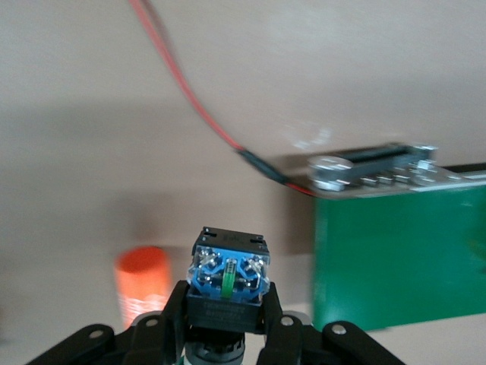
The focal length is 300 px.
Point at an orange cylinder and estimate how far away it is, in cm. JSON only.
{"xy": [142, 268], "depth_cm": 27.1}
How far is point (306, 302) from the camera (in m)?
0.362
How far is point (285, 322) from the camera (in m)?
0.115
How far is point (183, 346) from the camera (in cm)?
13.9
